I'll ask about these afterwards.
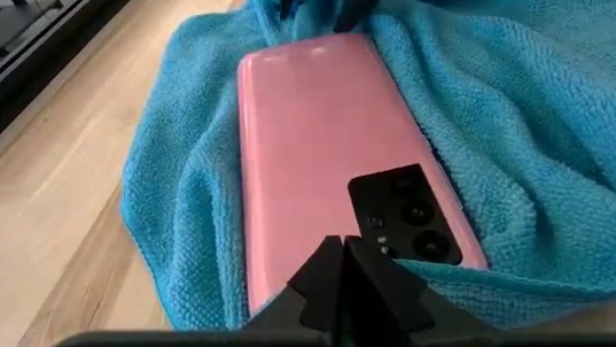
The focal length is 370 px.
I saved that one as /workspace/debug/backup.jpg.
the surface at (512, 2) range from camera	0.200 m
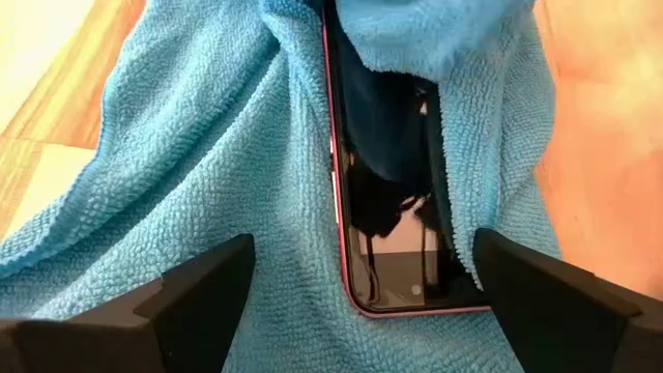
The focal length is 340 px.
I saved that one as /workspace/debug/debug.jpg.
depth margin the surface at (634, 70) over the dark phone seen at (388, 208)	0.029 m
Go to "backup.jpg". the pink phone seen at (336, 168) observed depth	0.137 m
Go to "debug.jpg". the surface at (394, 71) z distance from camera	0.128 m
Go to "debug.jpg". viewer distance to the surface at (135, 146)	0.122 m
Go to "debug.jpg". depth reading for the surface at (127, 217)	0.119 m
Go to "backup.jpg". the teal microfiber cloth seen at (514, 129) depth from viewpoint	0.136 m
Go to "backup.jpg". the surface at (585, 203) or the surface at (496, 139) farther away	the surface at (496, 139)
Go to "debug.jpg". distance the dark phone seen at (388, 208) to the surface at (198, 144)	0.075 m
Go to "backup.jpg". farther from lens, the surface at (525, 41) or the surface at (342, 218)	the surface at (525, 41)
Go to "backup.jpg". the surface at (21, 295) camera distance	0.142 m
